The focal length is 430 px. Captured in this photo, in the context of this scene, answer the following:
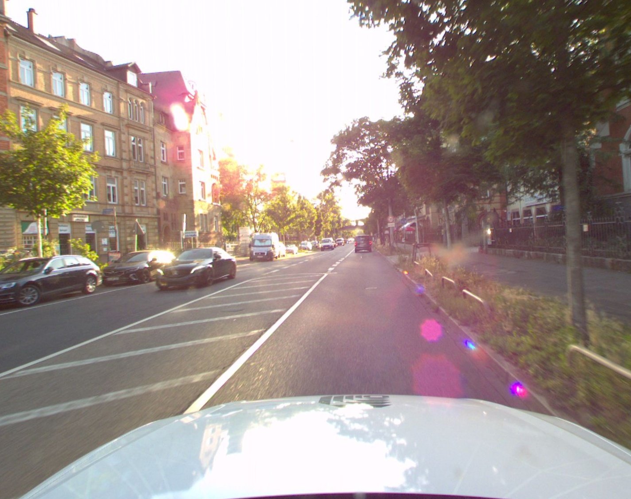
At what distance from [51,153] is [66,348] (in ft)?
39.5

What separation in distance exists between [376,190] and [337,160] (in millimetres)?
7045

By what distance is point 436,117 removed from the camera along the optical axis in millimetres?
5984

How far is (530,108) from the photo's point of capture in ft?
15.0

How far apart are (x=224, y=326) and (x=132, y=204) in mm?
34434

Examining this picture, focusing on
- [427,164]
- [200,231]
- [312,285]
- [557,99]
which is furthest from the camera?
[200,231]

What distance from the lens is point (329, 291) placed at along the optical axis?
12.3m

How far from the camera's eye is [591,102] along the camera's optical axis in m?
4.69

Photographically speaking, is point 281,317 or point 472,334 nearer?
point 472,334

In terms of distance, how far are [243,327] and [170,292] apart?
7788 mm

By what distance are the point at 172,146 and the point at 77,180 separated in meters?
29.9

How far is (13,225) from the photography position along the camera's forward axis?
96.4 feet

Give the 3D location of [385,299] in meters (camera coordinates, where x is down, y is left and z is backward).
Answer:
(1.20, -1.75, -10.46)

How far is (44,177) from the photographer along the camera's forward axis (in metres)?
17.0

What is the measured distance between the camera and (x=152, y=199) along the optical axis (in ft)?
136

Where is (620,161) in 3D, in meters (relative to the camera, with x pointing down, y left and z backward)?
(-4.09, -14.50, -19.20)

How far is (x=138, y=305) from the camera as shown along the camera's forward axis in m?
11.8

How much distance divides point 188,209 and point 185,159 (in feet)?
17.1

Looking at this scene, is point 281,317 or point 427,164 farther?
point 427,164

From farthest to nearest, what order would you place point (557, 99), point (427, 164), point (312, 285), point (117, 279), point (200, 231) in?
point (200, 231)
point (117, 279)
point (312, 285)
point (427, 164)
point (557, 99)

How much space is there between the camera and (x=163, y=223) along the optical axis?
43028mm

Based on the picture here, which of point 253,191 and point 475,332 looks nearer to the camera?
point 475,332

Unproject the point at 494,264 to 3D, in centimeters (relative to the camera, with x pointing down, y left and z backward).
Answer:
(58, -690, -1605)
